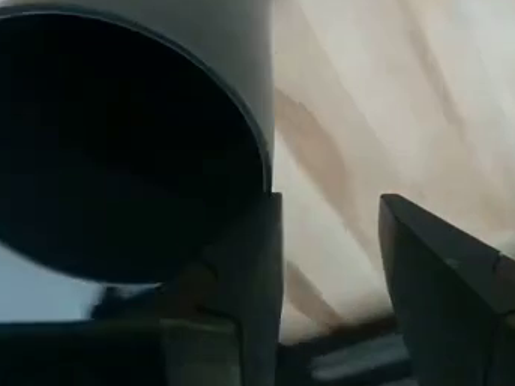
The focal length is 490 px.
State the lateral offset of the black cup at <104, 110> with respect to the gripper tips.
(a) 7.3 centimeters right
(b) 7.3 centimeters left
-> (b) 7.3 centimeters left
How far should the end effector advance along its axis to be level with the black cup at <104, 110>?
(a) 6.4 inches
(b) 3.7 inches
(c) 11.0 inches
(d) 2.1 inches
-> (d) 2.1 inches
